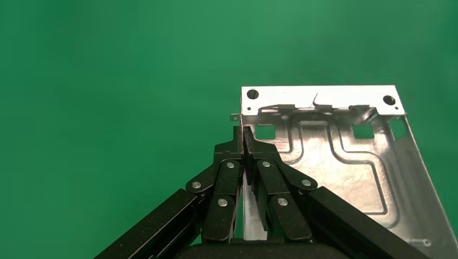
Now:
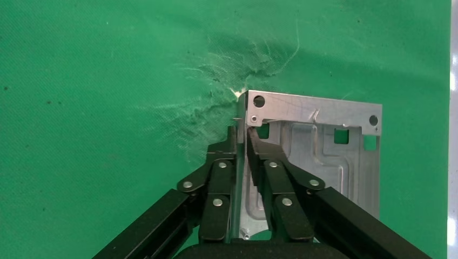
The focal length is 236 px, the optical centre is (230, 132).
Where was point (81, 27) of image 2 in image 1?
[186, 109]
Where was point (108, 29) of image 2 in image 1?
[203, 110]
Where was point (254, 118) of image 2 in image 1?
moved
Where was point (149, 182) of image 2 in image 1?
hidden
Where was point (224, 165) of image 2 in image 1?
on the gripper
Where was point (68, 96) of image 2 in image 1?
[177, 155]
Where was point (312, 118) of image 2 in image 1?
moved
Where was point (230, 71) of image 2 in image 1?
hidden
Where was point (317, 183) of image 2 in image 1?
on the gripper
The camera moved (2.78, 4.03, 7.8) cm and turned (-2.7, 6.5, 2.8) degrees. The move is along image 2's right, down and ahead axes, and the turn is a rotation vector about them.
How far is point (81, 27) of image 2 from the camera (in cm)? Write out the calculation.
In image 1: (186, 109)
Lens distortion: small
Corrected for the turn = (186, 109) rotated by (2.7, -6.5, -2.8) degrees = (156, 100)
Disparity in x = 156 − 81 = 75 px
Pixels from centre = 156 − 230 = -74 px
Depth = (focal length × move right − pixels from centre × move ahead) ÷ disparity = (236 × 2.78 − (-74) × 7.8) ÷ 75 = (656.08 − (-577.2)) ÷ 75 = 1233.28 ÷ 75 = 16.4 cm
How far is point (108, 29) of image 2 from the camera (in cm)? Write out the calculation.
In image 1: (203, 110)
Lens distortion: small
Corrected for the turn = (203, 110) rotated by (2.7, -6.5, -2.8) degrees = (174, 100)
Disparity in y = 100 − 29 = 71 px
Pixels from centre = 100 − 132 = -32 px
Depth = (focal length × move down − pixels from centre × move ahead) ÷ disparity = (236 × 4.03 − (-32) × 7.8) ÷ 71 = (951.08 − (-249.6)) ÷ 71 = 1200.68 ÷ 71 = 16.9 cm
